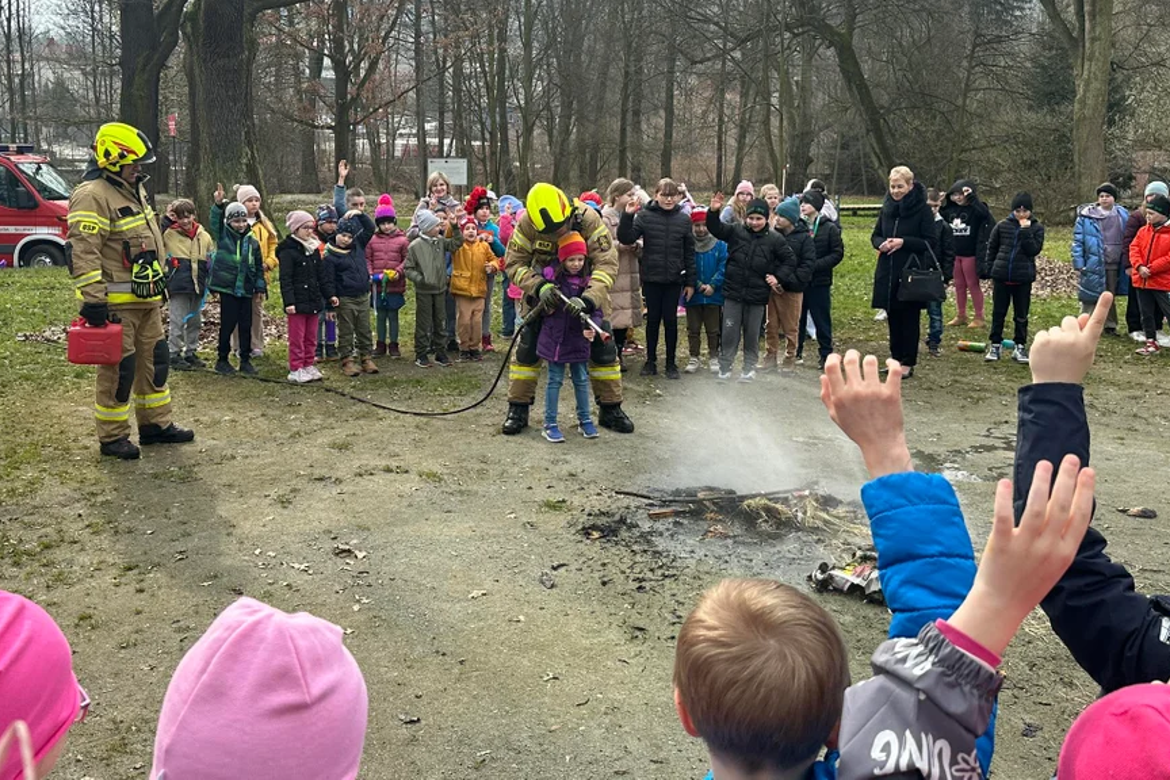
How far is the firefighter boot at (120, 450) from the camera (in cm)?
743.0
